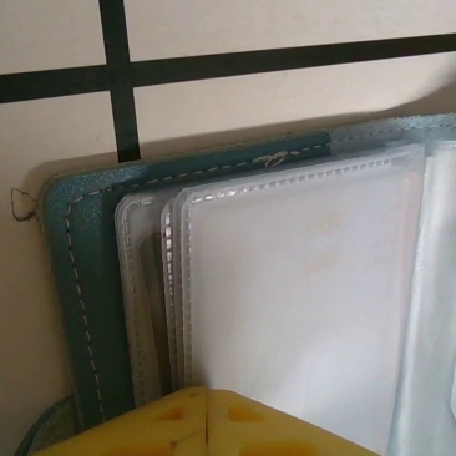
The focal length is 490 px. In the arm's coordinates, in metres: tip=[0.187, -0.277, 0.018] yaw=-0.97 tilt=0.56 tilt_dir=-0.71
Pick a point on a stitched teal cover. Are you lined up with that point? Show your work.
Stitched teal cover: pixel (80, 201)
Where the gripper would land: (176, 385)
Error right in the image ≈ -0.019 m
Error up in the image ≈ 0.042 m
Image right, in the arm's axes = (cos(yaw), sin(yaw)) = (cos(-0.97), sin(-0.97)) = (0.565, -0.825)
Image up, in the arm's axes = (-sin(yaw), cos(yaw)) = (0.825, 0.565)
Move = error right · image right + error up · image up = -0.019 · (0.565, -0.825) + 0.042 · (0.825, 0.565) = (0.024, 0.039) m
Target = tip + move = (0.187, -0.277) + (0.024, 0.039) = (0.211, -0.238) m
Length of the move = √(0.024² + 0.039²) = 0.046 m
Lined up (within 0.02 m)? 0.046 ≥ 0.02, so no
